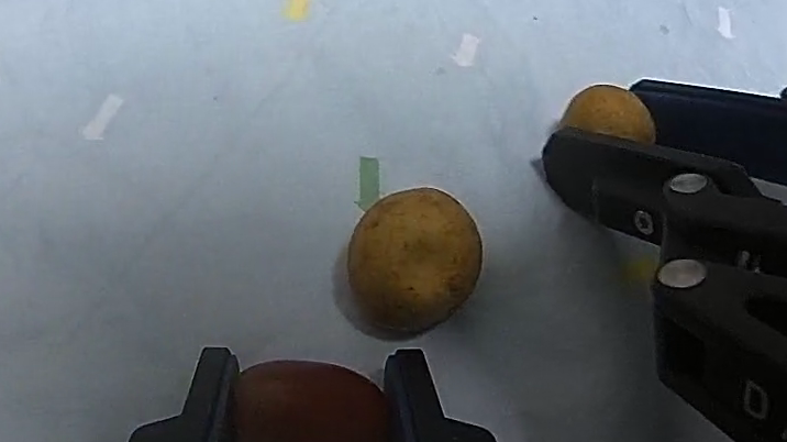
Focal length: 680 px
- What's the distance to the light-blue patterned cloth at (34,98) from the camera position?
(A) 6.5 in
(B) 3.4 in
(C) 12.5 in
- (A) 6.5 in
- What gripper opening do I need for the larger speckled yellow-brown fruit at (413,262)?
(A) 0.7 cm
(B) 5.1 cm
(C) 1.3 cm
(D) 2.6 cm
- (D) 2.6 cm
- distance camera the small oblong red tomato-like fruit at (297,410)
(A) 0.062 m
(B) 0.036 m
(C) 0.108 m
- (C) 0.108 m
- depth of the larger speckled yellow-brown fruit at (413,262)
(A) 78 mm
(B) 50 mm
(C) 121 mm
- (C) 121 mm
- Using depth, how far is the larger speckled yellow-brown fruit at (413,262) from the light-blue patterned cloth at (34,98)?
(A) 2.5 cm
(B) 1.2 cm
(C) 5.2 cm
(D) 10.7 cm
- (D) 10.7 cm
